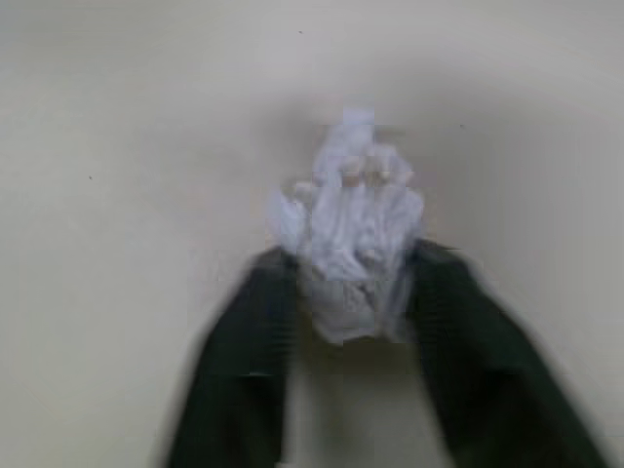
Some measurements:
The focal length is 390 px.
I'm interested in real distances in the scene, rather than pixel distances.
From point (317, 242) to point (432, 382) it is 4cm.
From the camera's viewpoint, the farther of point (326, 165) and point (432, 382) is point (326, 165).
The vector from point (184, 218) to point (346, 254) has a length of 6cm.
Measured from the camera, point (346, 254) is 8cm away.
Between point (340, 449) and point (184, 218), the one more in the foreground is point (340, 449).
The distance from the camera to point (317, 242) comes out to 8cm.
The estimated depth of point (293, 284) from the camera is 8cm.
